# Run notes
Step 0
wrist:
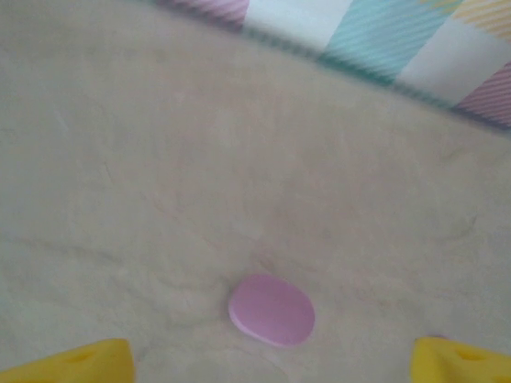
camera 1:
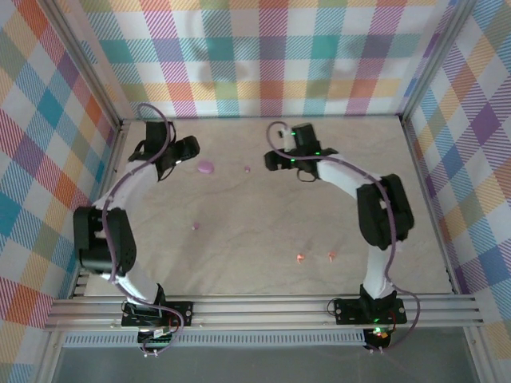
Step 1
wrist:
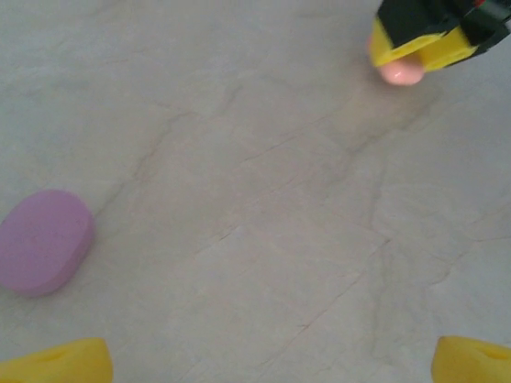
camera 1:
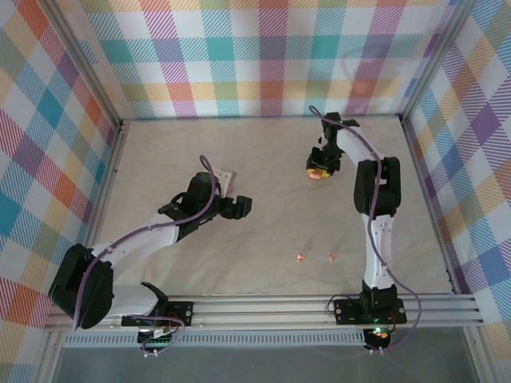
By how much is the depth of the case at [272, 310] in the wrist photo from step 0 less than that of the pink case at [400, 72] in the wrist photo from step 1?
8.2 cm
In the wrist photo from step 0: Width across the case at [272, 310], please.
4.2 cm
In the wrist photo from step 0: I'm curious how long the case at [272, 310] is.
5.9 cm
